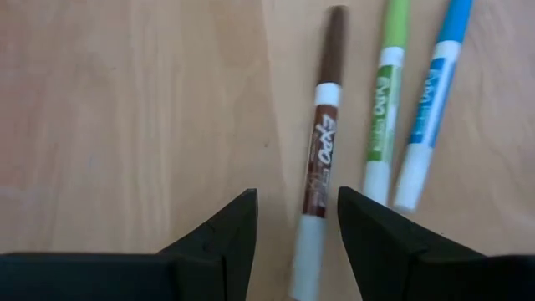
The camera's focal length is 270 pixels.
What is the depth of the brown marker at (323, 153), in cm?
11.7
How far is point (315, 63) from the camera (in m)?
0.14
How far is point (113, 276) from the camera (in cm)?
3.6
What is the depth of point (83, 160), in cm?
11.7
